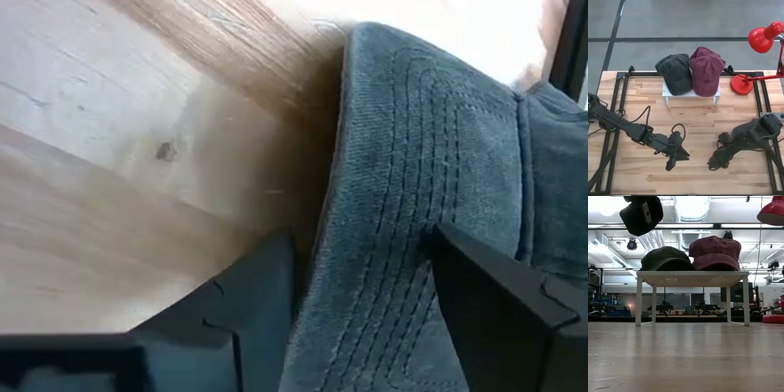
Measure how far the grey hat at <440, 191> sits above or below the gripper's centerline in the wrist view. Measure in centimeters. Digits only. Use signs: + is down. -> -1.3
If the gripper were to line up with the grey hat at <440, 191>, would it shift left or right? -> right
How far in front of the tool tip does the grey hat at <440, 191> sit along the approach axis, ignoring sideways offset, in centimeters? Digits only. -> 0.7
